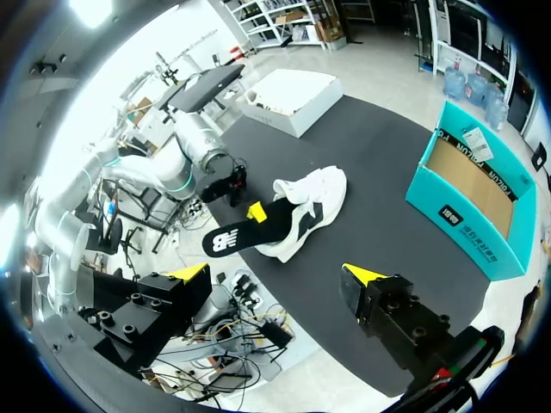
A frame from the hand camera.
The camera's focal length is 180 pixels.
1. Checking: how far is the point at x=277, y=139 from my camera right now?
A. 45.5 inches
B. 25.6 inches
B
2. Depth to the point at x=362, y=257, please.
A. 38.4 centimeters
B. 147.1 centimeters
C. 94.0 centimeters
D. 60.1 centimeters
A
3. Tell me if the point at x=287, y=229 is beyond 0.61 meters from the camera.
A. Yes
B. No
B
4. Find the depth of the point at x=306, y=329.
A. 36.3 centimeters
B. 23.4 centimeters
A
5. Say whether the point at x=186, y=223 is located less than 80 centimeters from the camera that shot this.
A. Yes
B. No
B
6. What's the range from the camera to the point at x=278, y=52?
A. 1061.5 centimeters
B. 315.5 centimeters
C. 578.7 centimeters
B
